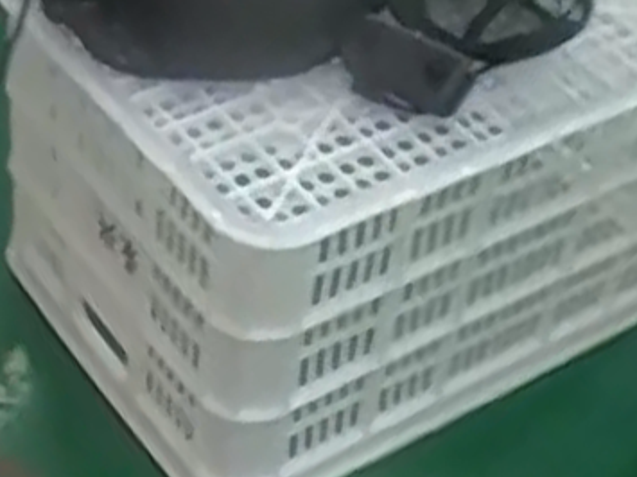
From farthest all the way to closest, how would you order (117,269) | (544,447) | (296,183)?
(544,447)
(117,269)
(296,183)

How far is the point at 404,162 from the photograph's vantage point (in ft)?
3.422

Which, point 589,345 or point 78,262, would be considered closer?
point 78,262

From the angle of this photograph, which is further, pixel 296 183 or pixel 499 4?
pixel 499 4

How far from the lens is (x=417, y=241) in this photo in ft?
3.556

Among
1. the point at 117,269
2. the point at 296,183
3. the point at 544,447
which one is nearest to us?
the point at 296,183

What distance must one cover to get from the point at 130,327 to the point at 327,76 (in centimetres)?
28.1

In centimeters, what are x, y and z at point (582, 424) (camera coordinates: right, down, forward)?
(25.4, 17.9, 131.9)

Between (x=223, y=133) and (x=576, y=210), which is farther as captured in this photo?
(x=576, y=210)

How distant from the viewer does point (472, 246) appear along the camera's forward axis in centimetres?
114.7

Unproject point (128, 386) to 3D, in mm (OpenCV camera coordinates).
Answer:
(-171, 133, 1193)

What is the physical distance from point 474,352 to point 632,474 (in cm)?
19.0

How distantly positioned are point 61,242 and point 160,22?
0.227 m

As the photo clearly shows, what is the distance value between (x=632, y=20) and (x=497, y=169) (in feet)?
0.837

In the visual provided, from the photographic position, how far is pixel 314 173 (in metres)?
1.021

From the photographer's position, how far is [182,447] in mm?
1171

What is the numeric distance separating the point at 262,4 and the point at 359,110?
18.1 centimetres

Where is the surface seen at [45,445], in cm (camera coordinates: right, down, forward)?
(-26.0, 19.8, 126.1)

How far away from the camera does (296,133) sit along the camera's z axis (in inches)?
41.48

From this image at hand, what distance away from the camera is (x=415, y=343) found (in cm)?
118.2

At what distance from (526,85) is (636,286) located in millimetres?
332

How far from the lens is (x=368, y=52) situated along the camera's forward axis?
1.083 metres

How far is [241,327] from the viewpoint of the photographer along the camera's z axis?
1021 millimetres
